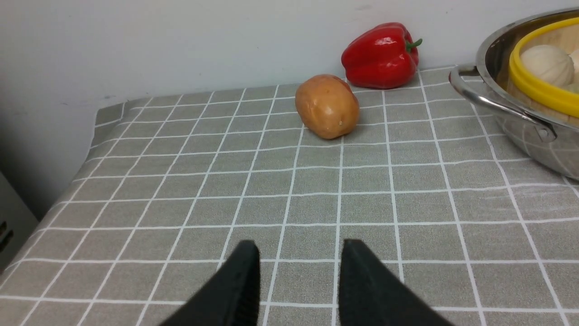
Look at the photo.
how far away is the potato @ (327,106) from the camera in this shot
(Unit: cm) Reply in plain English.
The potato @ (327,106) sits about 41.0 cm away.

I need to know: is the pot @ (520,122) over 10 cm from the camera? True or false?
true

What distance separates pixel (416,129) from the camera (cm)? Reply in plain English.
Pixel (416,129) sits about 43.2 cm away.

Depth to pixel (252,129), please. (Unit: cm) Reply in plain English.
Looks like 48.4 cm.

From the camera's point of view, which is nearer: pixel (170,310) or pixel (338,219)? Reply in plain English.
Closer: pixel (170,310)

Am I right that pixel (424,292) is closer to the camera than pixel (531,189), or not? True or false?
true

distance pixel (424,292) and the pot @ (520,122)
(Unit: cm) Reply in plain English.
Somewhere around 15.9 cm.

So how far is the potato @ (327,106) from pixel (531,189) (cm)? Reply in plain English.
I get 19.4 cm.

